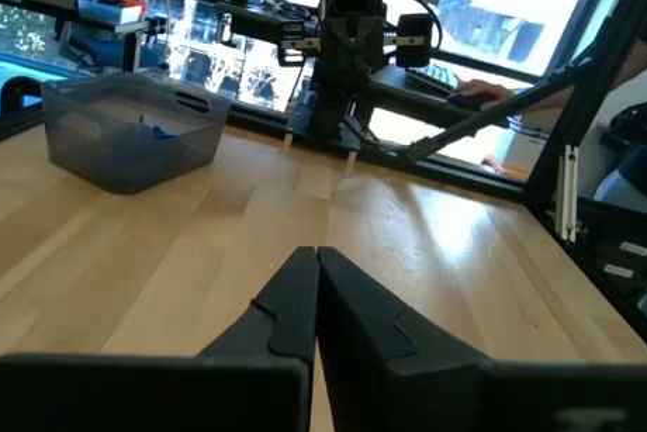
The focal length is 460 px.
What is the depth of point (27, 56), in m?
3.658
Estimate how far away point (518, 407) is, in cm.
3.5
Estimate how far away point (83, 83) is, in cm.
55.6
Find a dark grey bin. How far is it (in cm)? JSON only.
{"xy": [137, 144], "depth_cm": 47.1}
